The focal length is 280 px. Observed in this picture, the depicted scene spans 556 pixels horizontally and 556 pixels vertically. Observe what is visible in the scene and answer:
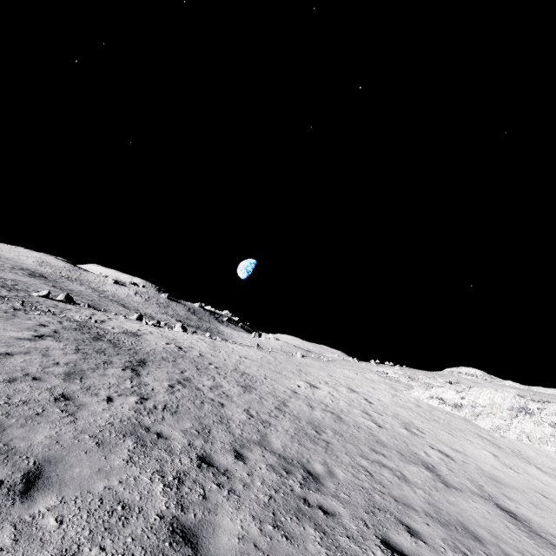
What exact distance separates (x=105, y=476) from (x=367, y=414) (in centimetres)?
1317

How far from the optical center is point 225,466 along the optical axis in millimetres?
6367

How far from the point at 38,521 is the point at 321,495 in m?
5.30

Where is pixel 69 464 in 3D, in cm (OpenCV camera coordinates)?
(-363, 325, 484)

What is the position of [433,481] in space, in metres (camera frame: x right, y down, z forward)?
(4.99, 6.55, 8.94)

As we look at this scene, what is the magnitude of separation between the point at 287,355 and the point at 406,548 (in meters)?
25.5

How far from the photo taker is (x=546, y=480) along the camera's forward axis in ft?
36.5

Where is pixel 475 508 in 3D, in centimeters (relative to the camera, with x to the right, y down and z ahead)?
(566, 661, 796)

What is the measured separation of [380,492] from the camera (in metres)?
7.38

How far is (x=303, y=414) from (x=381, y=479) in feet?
15.0

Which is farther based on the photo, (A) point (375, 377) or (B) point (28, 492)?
(A) point (375, 377)

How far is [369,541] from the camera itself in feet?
17.6

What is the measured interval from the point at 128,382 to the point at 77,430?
13.4ft

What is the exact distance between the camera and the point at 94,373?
9.69m

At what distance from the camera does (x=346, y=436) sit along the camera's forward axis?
10.9 meters

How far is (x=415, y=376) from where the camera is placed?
975 inches

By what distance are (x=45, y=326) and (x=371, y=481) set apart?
17246mm

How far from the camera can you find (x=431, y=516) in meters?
6.88

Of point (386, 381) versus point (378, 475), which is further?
point (386, 381)

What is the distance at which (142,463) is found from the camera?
18.2ft

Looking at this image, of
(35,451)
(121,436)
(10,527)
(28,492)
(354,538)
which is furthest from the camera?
(121,436)

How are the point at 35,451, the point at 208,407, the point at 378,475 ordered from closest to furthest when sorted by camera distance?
the point at 35,451
the point at 378,475
the point at 208,407

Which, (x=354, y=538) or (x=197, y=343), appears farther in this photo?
(x=197, y=343)
